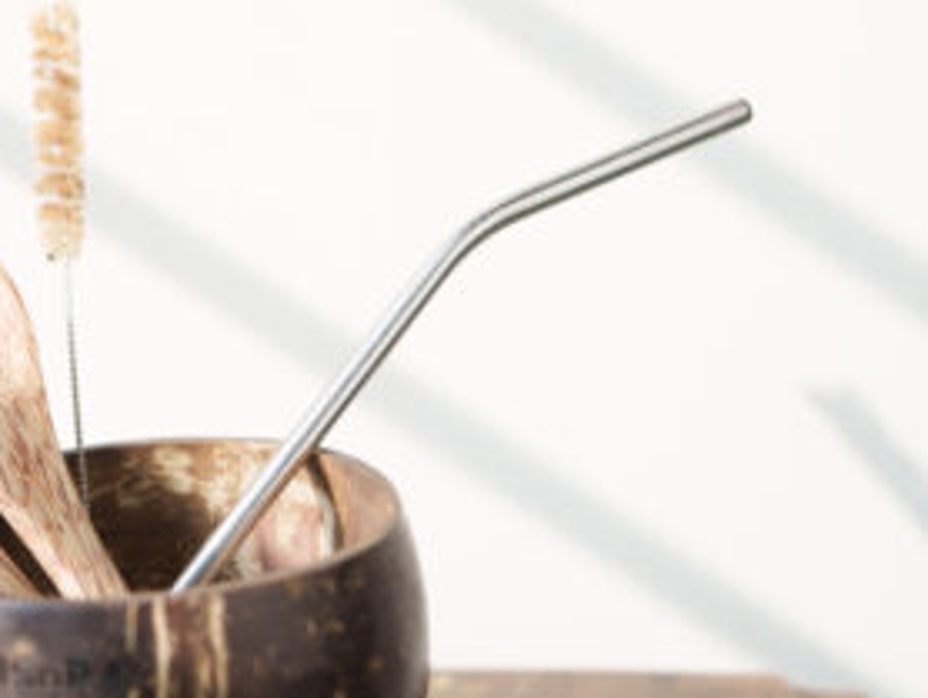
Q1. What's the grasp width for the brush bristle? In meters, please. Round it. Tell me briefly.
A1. My estimate is 0.01 m.

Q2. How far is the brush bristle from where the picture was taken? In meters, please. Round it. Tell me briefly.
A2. Approximately 0.63 m.

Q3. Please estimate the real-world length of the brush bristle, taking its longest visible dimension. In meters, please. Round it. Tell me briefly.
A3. Looks like 0.06 m.

